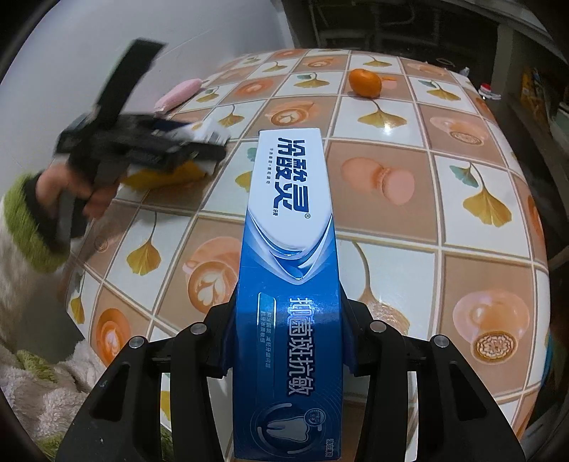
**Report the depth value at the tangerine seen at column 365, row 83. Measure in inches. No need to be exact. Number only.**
8

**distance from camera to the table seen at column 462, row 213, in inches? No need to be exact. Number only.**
5

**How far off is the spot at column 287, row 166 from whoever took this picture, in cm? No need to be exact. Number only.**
13

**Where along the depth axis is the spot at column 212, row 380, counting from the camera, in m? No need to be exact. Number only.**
0.12

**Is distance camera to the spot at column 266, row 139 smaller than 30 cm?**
Yes

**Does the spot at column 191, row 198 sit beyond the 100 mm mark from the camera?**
Yes

